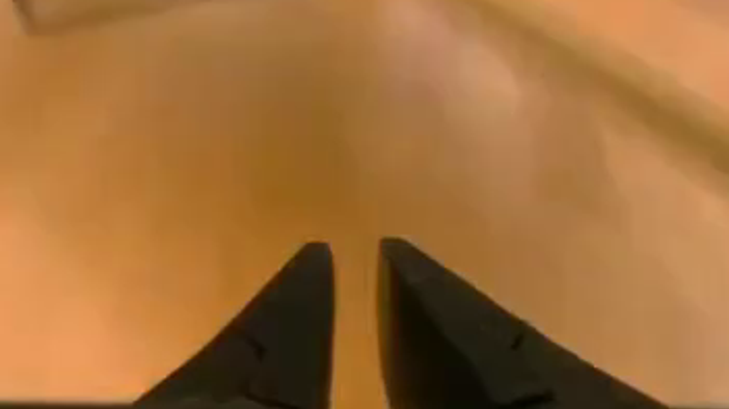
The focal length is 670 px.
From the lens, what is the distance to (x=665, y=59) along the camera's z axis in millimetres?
168

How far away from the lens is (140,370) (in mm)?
237

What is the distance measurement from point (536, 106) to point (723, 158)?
0.990 feet

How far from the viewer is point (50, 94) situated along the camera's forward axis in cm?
32.8

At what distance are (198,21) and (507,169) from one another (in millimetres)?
213

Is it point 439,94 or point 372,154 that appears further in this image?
point 439,94

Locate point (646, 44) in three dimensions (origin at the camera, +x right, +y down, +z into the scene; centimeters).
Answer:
(6.9, -4.0, 17.3)

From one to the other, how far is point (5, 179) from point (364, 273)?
0.164 m

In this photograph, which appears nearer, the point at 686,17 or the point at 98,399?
the point at 686,17

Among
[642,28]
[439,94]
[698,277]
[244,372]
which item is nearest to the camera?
[244,372]

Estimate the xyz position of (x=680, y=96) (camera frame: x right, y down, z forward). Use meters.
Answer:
(0.069, -0.024, 0.156)

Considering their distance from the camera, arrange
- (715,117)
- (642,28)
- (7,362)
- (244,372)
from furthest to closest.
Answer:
1. (7,362)
2. (642,28)
3. (715,117)
4. (244,372)

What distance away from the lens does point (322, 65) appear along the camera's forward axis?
0.419m

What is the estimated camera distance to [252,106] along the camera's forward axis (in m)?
0.366

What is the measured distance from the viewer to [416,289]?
8.5 centimetres

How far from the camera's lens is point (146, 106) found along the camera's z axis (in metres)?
0.341

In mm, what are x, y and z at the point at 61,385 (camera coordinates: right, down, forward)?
(-104, 62, 225)

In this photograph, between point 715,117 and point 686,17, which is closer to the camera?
point 715,117

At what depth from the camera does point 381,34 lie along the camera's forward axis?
46.7 cm

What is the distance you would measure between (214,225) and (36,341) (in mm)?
90

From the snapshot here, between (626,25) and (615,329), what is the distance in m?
0.182

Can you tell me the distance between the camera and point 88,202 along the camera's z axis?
284mm

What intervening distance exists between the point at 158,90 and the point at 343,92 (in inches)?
4.33
